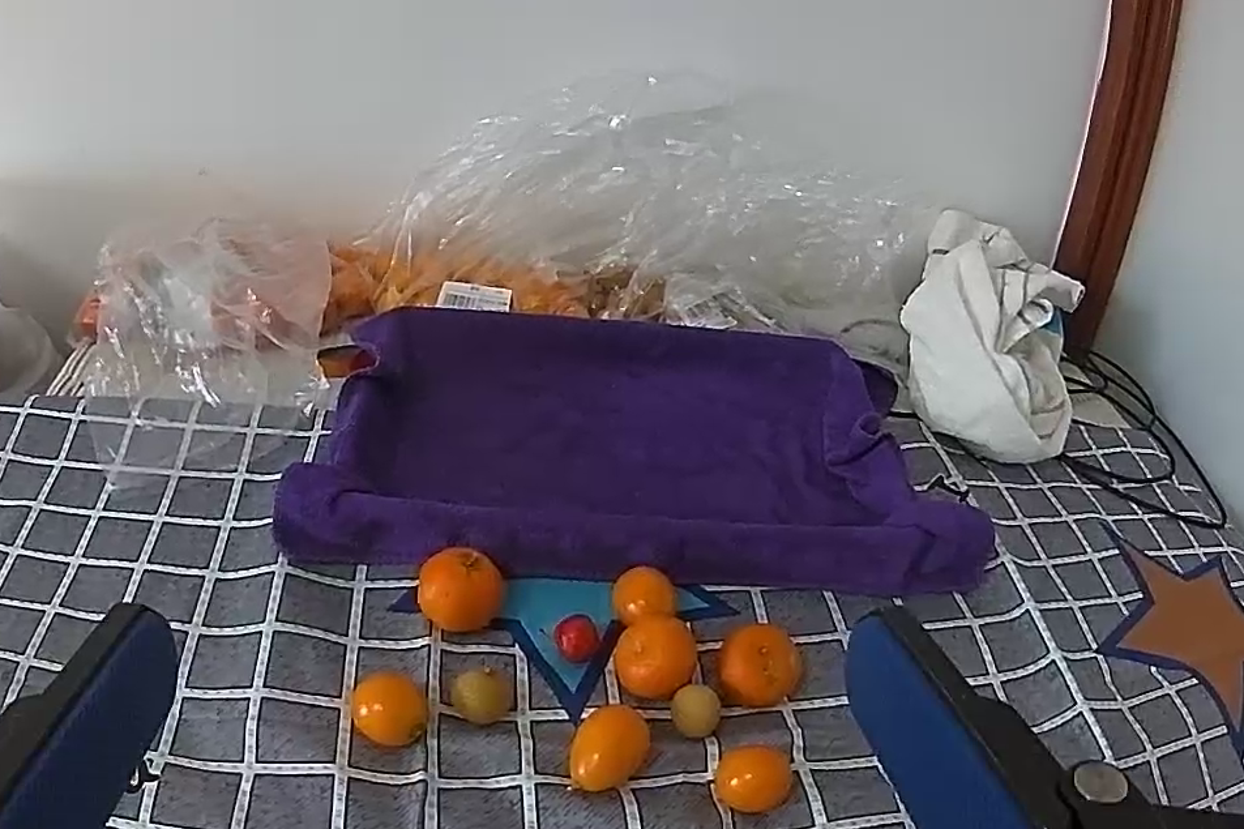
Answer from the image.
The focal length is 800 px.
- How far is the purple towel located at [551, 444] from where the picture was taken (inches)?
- 20.0 in
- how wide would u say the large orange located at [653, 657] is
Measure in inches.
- 1.5 in
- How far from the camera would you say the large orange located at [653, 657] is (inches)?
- 13.7 in
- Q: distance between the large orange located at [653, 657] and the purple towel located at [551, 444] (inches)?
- 7.4 in
